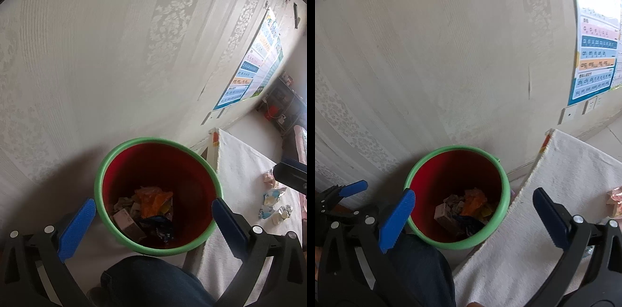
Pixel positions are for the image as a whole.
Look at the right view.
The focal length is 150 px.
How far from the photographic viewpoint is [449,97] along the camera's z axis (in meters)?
0.311

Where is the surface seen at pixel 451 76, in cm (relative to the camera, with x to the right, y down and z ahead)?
(-3.7, -16.1, 27.3)

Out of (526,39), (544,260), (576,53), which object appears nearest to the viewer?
(544,260)

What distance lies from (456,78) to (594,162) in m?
0.383

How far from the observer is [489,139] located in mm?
466

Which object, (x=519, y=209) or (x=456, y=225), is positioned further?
(x=456, y=225)

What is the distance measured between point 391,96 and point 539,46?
1.197ft

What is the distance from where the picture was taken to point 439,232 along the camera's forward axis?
1.246ft

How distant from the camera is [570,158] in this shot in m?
0.284

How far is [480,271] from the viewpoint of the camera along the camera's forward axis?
20.9 cm

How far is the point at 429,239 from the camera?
0.789 feet

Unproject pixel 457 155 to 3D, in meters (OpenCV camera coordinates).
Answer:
(-0.029, 0.006, 0.381)

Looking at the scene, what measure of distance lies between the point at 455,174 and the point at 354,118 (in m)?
0.329

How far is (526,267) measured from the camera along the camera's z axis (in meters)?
0.193

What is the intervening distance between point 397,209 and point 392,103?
0.270 m

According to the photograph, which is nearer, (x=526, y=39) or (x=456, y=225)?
(x=526, y=39)

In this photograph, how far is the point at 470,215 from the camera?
39.9 centimetres
